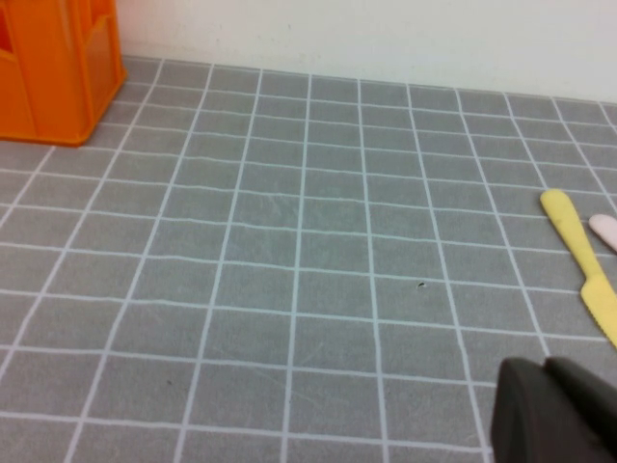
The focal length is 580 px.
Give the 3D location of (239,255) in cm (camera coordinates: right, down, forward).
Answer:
(-4.2, 0.7, 36.7)

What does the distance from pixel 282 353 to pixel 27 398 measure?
12.6 centimetres

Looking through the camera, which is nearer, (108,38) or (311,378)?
(311,378)

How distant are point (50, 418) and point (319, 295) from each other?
6.09 inches

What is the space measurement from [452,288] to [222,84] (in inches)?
11.20

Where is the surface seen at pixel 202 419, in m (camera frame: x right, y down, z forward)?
(-0.050, 0.084, 0.283)

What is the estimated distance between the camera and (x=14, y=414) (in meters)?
0.277

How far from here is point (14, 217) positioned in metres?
0.375

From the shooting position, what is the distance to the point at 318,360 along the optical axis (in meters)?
0.314

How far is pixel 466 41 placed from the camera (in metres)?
0.522

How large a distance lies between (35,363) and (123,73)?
0.290m

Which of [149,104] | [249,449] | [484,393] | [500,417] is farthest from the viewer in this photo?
[149,104]

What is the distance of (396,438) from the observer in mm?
285

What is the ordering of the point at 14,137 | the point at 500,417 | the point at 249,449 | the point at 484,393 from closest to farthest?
the point at 500,417
the point at 249,449
the point at 484,393
the point at 14,137

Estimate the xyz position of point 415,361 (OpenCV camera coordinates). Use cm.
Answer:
(6.0, 6.4, 32.0)

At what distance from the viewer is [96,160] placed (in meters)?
0.425

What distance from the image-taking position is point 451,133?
494mm

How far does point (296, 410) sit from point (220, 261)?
111mm

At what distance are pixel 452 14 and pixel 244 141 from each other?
215 mm

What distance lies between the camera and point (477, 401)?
305mm

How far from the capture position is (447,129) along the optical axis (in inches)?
19.64

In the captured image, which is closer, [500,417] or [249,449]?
[500,417]

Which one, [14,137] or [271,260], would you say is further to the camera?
[14,137]
